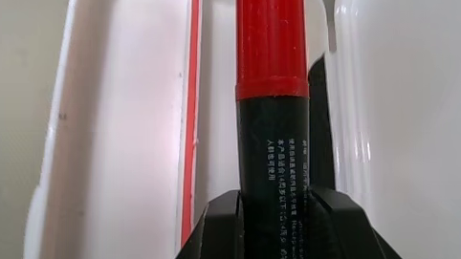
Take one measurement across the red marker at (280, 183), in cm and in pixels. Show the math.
Actual size ≈ 1.6 cm
Edge pixels: (241, 184), (308, 183)
Size in pixels = √((308 − 241)² + (184 − 183)²) = 67 px
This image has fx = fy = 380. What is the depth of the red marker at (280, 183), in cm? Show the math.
Distance = focal length × actual size / size in pixels = 380 × 1.6 / 67 = 9.1 cm
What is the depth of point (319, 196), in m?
0.085
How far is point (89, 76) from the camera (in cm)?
14.6
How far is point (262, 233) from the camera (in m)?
0.087
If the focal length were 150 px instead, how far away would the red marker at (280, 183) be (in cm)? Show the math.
Distance = focal length × actual size / size in pixels = 150 × 1.6 / 67 = 3.6 cm
